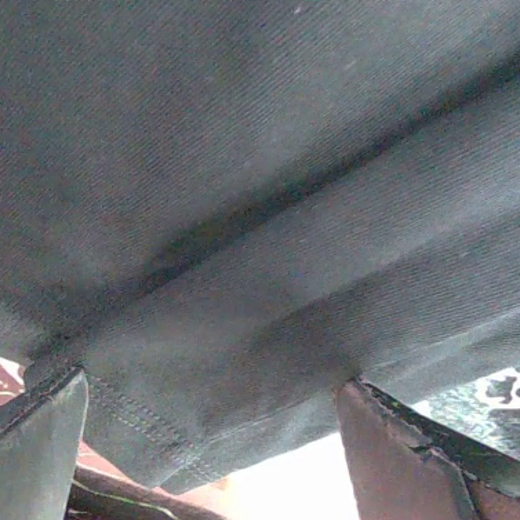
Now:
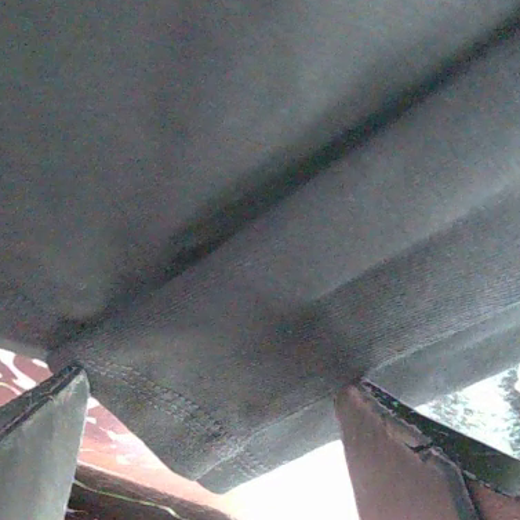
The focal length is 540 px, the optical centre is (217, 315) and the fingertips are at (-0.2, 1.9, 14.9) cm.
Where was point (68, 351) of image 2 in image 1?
[52, 361]
